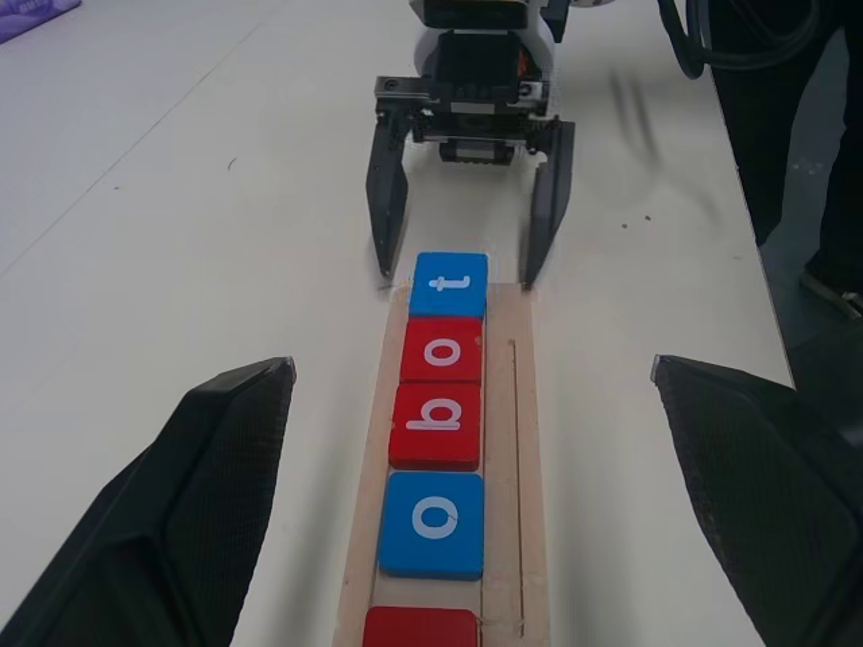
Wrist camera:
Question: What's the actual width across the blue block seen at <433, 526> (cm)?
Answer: 3 centimetres or so.

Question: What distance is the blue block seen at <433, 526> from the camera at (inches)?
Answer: About 6 inches from the camera.

